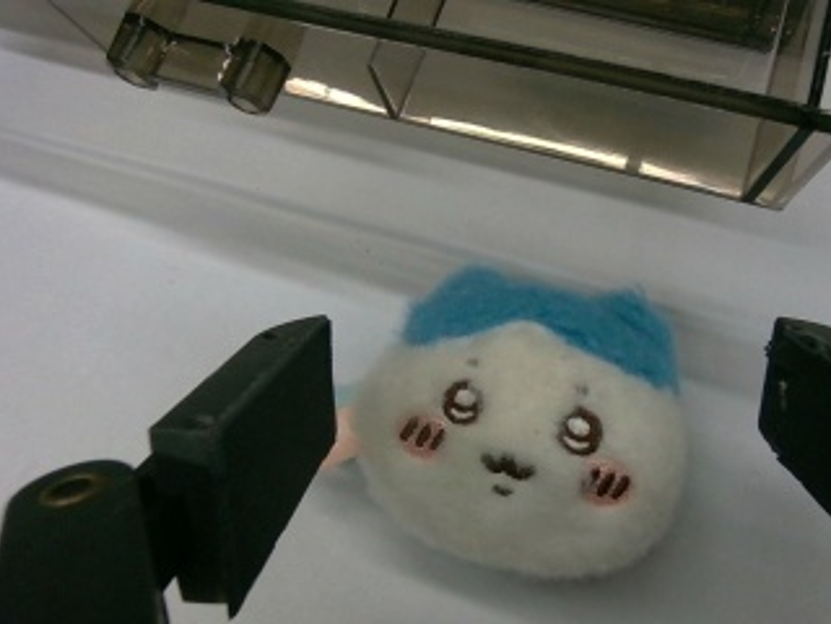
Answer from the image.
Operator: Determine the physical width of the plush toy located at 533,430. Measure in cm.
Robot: 6.1 cm, roughly.
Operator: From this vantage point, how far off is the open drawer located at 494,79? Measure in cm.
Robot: I'd say 9.2 cm.
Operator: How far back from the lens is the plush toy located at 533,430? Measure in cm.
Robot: The depth is 9.3 cm.
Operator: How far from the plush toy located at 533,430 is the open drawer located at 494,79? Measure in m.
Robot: Looks like 0.058 m.
